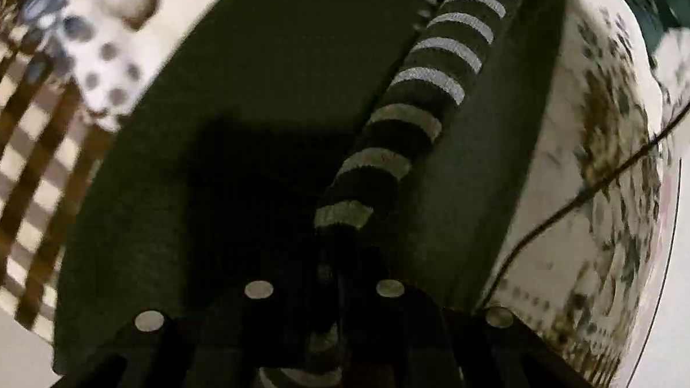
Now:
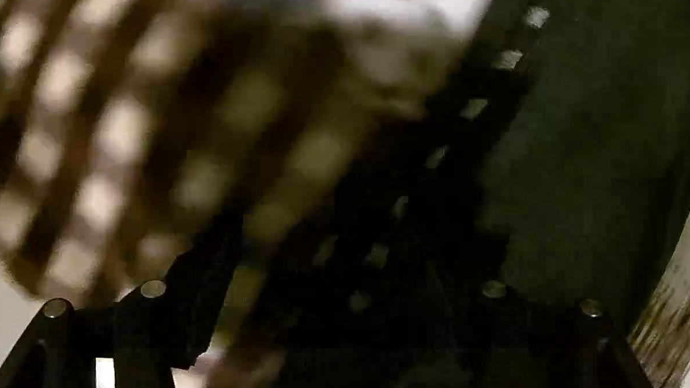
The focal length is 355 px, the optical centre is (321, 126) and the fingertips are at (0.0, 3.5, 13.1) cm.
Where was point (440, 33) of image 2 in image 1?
[133, 76]
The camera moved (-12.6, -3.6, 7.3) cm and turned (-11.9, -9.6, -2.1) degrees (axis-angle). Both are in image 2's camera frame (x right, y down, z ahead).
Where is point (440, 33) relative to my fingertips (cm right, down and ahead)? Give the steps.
In image 1: (133, 76)
Lens distortion: too large to triangulate
Depth by eye ≈ 12.5 cm
Right of the camera ≈ 4.5 cm
Down from the camera ≈ -3.5 cm
From the fingertips = (right, down, depth) - fingertips = (4.5, -3.5, 12.5) - (0.0, 3.5, 13.1) = (4.5, -7.0, -0.6) cm
Between the fingers? no
